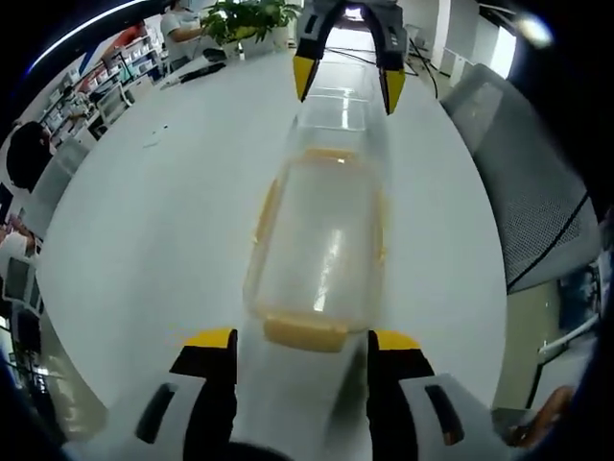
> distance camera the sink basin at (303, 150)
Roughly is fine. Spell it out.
sink basin not visible
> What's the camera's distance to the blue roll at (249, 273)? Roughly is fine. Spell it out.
can't see any blue roll
> Compare the depth of the point at (176, 352) and the point at (421, 106). Which is farther?
the point at (421, 106)
> Are the camera and the container at (321, 245) more than 40 centimetres apart? Write 1 for yes and 0 for no.
0
